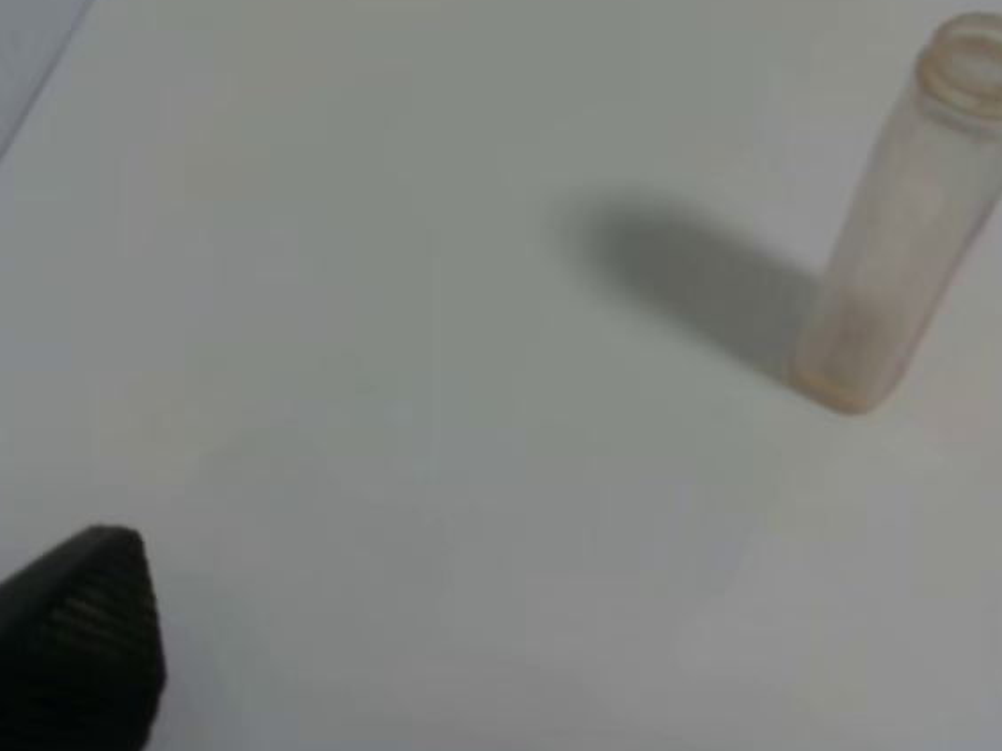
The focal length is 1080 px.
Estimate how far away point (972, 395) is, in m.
0.382
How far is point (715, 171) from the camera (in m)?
0.456
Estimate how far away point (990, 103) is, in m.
0.290
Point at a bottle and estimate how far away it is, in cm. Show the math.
Position in the image: (949, 148)
Endpoints: (861, 182), (972, 237)
Apparent span = sqrt((972 - 861)**2 + (237 - 182)**2) = 124 px
Physical span ~ 3.6 cm
Depth = focal length * physical span / apparent span = 1080 * 3.6 / 124 = 31.4 cm
